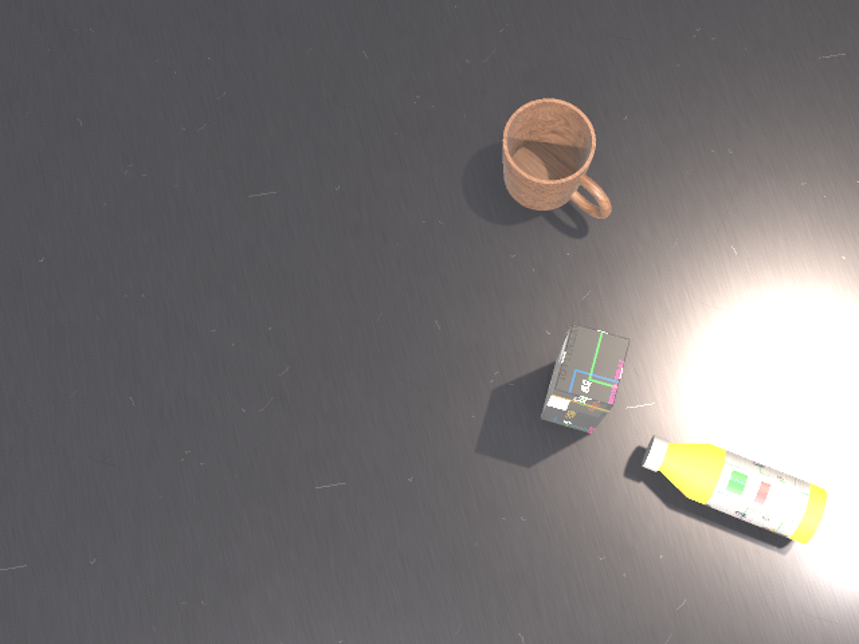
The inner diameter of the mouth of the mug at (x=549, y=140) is 3.0 inches.
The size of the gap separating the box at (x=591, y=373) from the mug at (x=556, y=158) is 5.2 inches.
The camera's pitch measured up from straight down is 15°.
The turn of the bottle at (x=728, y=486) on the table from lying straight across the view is 22°.
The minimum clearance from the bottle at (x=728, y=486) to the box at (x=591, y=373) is 2.0 inches.
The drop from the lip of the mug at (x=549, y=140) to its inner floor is 3.0 inches.
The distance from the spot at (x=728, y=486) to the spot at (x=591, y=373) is 6.7 inches.
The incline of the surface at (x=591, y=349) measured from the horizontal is 0°.
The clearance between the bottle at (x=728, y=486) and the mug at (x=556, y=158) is 8.0 inches.
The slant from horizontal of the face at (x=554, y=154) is 1°.
